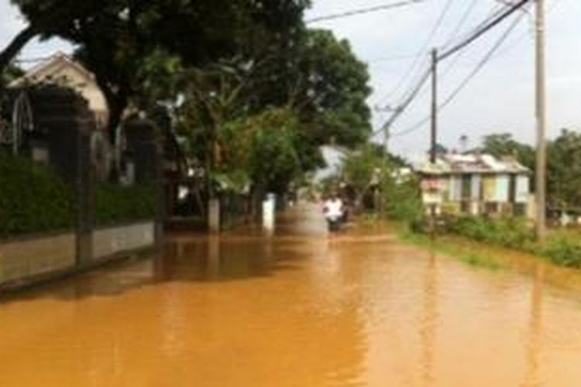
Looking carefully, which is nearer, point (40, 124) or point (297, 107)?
point (40, 124)

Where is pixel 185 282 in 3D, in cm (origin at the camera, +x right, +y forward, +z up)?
(-201, 2306, -170)

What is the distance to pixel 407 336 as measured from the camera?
14633mm

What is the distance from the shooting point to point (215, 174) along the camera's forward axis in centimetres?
4812

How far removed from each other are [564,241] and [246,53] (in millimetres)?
8929

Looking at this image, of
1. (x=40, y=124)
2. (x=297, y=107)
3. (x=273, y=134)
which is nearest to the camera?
(x=40, y=124)

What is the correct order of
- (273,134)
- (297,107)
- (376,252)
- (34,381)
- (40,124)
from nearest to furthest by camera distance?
(34,381)
(40,124)
(376,252)
(273,134)
(297,107)

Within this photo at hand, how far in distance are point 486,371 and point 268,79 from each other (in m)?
50.9

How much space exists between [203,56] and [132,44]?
9.95 feet

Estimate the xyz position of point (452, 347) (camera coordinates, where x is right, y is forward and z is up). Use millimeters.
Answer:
(1826, 13531, -1739)

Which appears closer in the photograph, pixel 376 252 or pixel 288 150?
pixel 376 252

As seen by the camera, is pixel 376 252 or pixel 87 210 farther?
pixel 376 252

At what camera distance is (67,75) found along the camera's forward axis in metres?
57.1

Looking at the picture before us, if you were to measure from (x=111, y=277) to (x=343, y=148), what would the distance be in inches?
1998

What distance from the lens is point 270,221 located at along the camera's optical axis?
2482 inches

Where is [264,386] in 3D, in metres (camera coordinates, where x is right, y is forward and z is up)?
(-0.24, 11.04, -1.77)

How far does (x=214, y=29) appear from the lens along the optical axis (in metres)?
23.6

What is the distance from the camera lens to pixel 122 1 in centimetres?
2236

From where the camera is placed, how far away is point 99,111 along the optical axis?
2185 inches

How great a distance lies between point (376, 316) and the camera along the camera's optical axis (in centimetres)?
1683

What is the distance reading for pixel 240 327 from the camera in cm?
1558

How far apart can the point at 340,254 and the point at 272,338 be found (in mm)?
18818

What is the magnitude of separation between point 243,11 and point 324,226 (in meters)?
37.1
